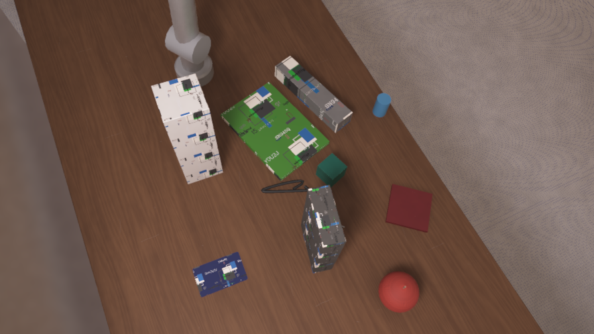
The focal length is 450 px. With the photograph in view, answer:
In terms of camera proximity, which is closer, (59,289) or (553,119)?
(59,289)

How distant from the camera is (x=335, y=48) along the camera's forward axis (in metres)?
1.038

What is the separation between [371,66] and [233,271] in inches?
52.80

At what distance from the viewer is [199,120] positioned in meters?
0.697

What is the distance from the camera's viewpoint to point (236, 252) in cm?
81.4

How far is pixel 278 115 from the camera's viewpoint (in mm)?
938

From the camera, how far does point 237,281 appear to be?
31.14 inches

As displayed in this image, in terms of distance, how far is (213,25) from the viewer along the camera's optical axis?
104.8 cm

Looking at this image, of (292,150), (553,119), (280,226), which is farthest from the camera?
(553,119)

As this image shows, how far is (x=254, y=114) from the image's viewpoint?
0.935 metres

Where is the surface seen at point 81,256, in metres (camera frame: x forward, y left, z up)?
(0.985, 0.472, -0.197)

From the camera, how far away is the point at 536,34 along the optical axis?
2043 mm

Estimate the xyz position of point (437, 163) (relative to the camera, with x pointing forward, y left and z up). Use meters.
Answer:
(1.722, -0.540, 0.014)

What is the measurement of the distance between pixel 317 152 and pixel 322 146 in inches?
0.57

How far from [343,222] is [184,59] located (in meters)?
0.455

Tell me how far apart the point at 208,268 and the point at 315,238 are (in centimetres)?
22.2

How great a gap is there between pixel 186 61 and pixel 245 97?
0.140 metres

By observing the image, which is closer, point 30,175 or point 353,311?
point 353,311

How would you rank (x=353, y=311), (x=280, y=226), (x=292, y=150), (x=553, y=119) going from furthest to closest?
(x=553, y=119) > (x=292, y=150) > (x=280, y=226) > (x=353, y=311)

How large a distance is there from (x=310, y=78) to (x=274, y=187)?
0.823ft

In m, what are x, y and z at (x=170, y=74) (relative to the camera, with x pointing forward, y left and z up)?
(0.980, 0.276, 0.202)

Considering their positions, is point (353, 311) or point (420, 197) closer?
point (353, 311)

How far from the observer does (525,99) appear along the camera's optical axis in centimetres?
187.9
